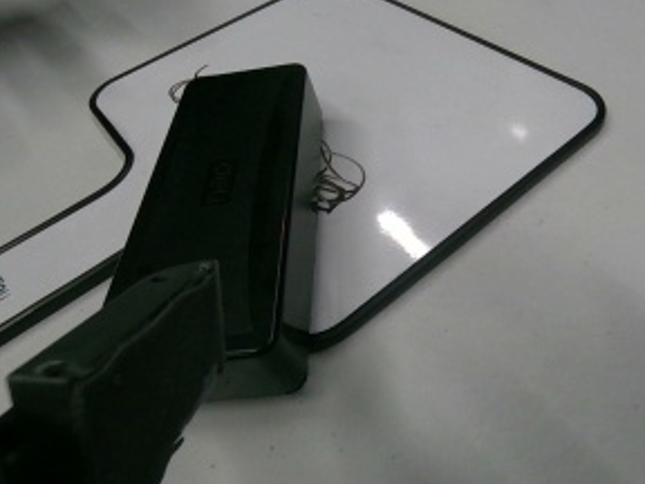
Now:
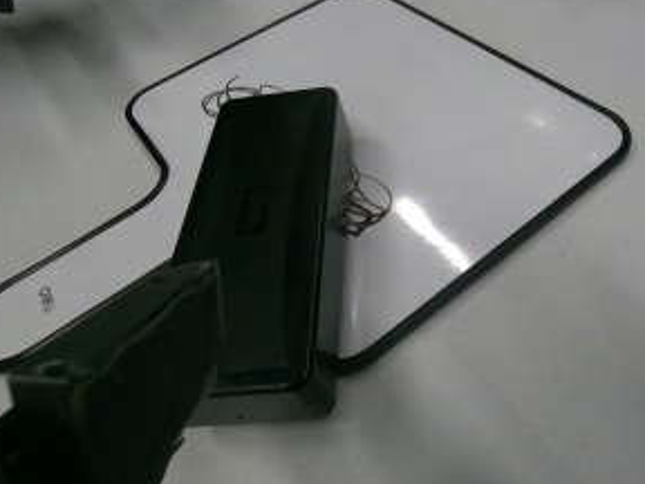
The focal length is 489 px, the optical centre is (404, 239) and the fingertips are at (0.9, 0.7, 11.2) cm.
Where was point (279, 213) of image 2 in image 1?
[244, 184]
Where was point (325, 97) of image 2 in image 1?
[294, 73]
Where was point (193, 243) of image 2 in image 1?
[153, 218]
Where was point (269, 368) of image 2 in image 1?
[234, 334]
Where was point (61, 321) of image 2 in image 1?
[14, 310]
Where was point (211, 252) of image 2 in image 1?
[174, 225]
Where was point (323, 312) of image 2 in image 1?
[290, 280]
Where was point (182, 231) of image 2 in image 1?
[141, 208]
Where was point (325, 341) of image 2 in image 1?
[296, 317]
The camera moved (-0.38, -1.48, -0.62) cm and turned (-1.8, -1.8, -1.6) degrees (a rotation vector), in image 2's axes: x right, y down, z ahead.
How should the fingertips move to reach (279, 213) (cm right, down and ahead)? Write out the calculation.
Match in image 1: (244, 184)
Lens distortion: small
With the camera's turn undone = (244, 184) rotated by (1.8, 1.8, 1.6) degrees = (262, 165)
Shift in y = 165 − 213 = -48 px
Pixels from centre = 165 − 239 = -74 px
Depth = (focal length × move down − pixels from centre × move ahead) ÷ shift = (489 × (-1.48) − (-74) × (-0.62)) ÷ (-48) = (-723.72 − 45.88) ÷ (-48) = -769.6 ÷ (-48) = 16.0 cm
Right of the camera = (x − centre x) × depth ÷ focal length = (279 − 404) × 16.0 ÷ 489 = -4.1 cm
Down from the camera = (y − centre y) × depth ÷ focal length = (213 − 239) × 16.0 ÷ 489 = -0.9 cm
Offset = (right, down, depth) − fingertips = (-4.1, -0.9, 16.0) − (0.9, 0.7, 11.2) = (-5.0, -1.6, 4.8) cm
Between the fingers? no
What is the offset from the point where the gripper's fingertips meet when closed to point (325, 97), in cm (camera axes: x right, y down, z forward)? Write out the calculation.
Match in image 1: (294, 73)
Lens distortion: small
With the camera's turn undone = (294, 73) rotated by (1.8, 1.8, 1.6) degrees = (314, 54)
Shift in y = 54 − 97 = -43 px
Pixels from centre = 54 − 239 = -185 px
Depth = (focal length × move down − pixels from centre × move ahead) ÷ shift = (489 × (-1.48) − (-185) × (-0.62)) ÷ (-43) = (-723.72 − 114.7) ÷ (-43) = -838.42 ÷ (-43) = 19.5 cm
Right of the camera = (x − centre x) × depth ÷ focal length = (325 − 404) × 19.5 ÷ 489 = -3.2 cm
Down from the camera = (y − centre y) × depth ÷ focal length = (97 − 239) × 19.5 ÷ 489 = -5.7 cm
Offset = (right, down, depth) − fingertips = (-3.2, -5.7, 19.5) − (0.9, 0.7, 11.2) = (-4.1, -6.4, 8.3) cm
Between the fingers? no
